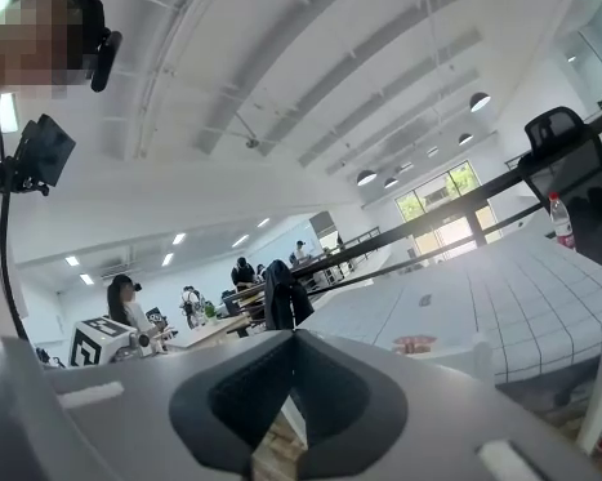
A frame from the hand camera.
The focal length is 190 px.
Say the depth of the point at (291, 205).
430.8 cm
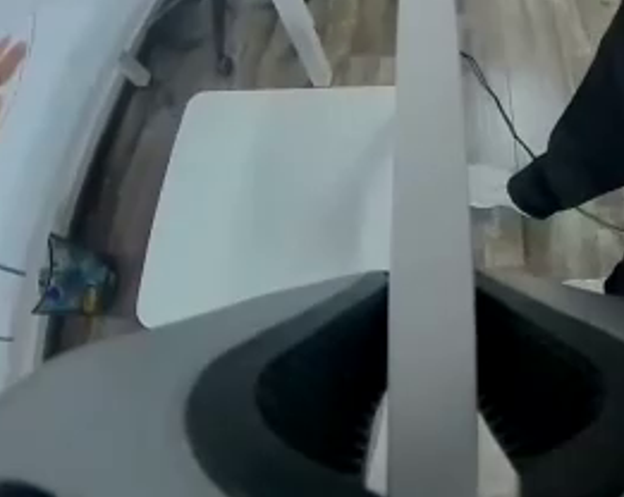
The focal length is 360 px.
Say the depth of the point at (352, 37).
103.9 cm
